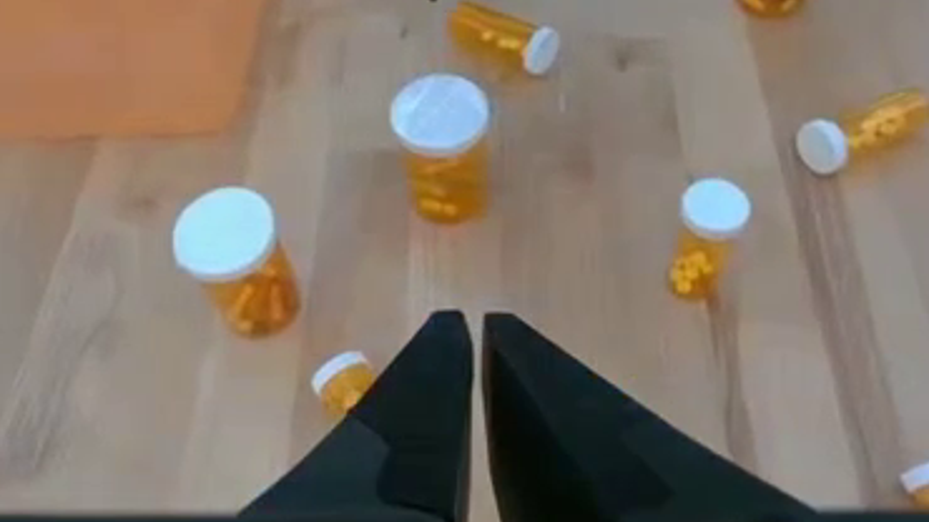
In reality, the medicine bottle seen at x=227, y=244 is 3.8 centimeters wide.
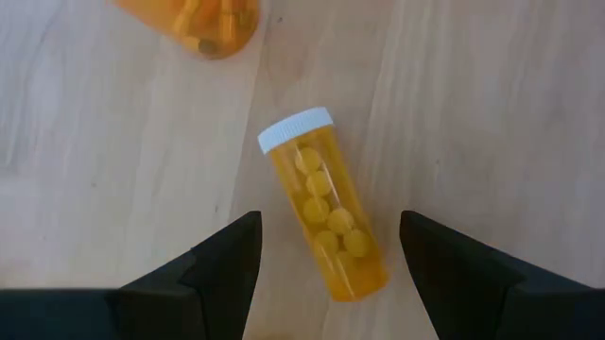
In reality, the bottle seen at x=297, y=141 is 2.2 centimeters wide.
